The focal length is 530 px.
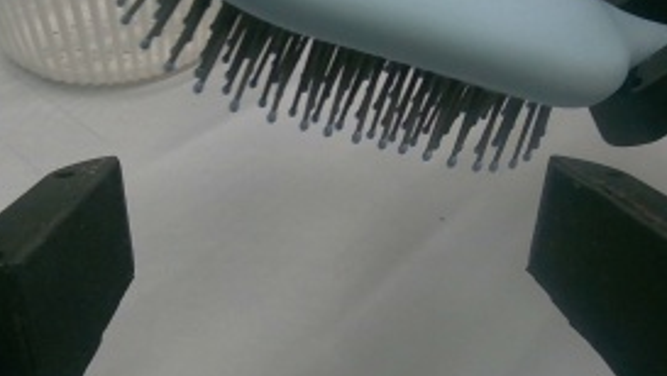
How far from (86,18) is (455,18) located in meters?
0.192

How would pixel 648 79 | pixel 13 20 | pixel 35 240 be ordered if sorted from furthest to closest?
pixel 13 20
pixel 648 79
pixel 35 240

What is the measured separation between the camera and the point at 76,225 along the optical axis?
0.083 m

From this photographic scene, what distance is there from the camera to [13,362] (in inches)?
2.71

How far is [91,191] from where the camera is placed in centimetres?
8.9

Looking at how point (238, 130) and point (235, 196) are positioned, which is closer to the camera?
point (235, 196)

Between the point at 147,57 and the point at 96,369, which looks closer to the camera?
the point at 96,369

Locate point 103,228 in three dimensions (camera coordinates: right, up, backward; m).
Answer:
(-0.041, -0.007, -0.092)

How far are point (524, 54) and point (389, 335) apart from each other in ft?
0.365

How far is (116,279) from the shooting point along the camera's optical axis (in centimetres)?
9.7

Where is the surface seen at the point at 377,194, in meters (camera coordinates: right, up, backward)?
(0.019, -0.003, -0.235)

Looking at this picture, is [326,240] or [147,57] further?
[147,57]

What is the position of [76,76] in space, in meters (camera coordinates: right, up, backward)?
(-0.123, 0.053, -0.250)

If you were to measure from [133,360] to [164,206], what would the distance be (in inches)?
2.70

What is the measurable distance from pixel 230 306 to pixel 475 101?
0.110m

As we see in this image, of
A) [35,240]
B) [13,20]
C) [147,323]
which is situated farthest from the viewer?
[13,20]

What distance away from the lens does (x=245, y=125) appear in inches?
10.12

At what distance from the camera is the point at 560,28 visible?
11.0 cm

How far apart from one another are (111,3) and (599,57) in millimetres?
199

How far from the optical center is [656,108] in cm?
14.2

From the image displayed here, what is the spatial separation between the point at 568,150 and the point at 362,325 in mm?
162

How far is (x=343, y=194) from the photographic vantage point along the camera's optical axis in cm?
23.2

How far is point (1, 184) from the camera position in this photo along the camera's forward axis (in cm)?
20.7
